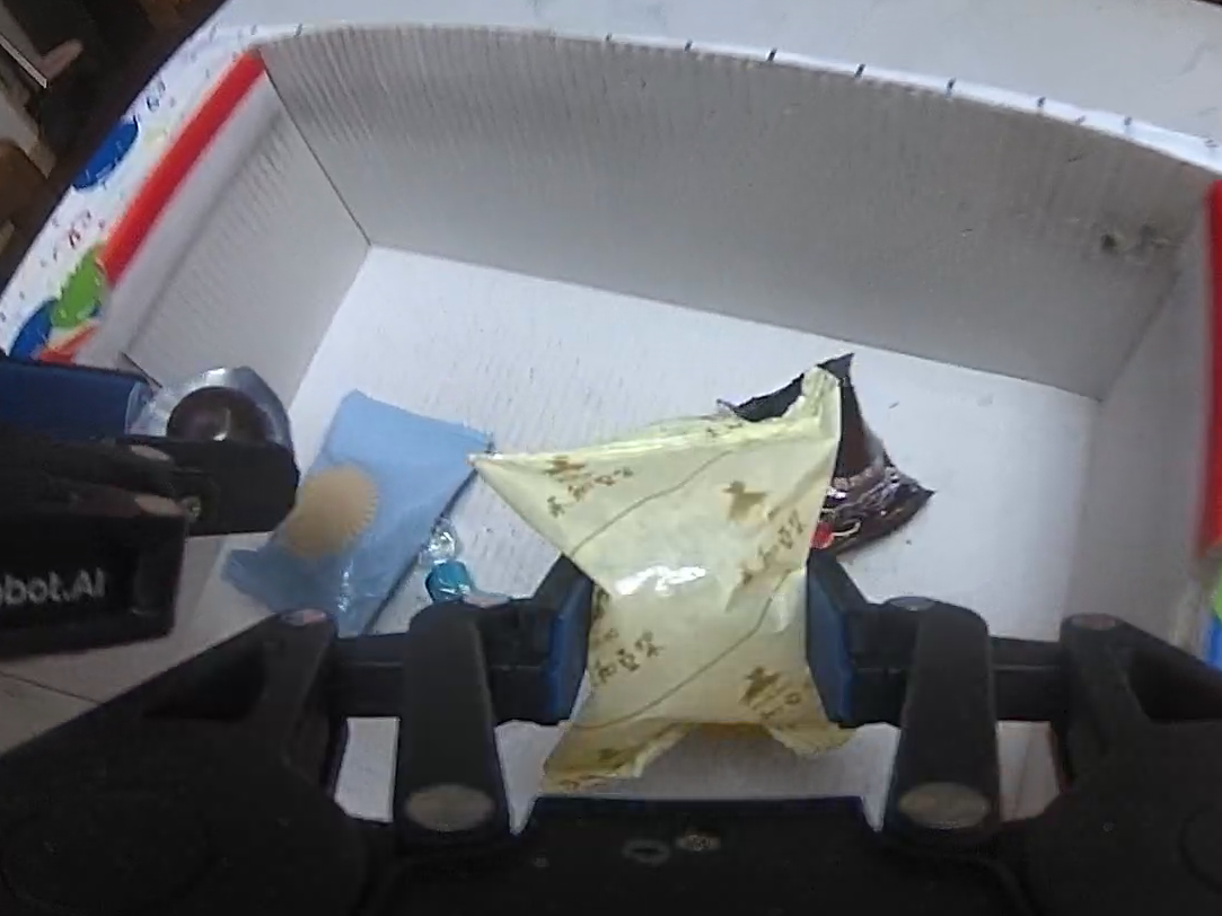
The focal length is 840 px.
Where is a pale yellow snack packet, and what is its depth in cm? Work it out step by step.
Pixel: (691, 520)
Endpoints: (656, 426), (725, 723)
Size in the image = sqrt((725 - 656)^2 + (723 - 426)^2) = 305 px
Real size: about 5.2 cm
Depth = focal length * real size / size in the image = 840 * 5.2 / 305 = 14.3 cm
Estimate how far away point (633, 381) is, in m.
0.27
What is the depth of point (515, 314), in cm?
29.0
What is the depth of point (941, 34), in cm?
34.2
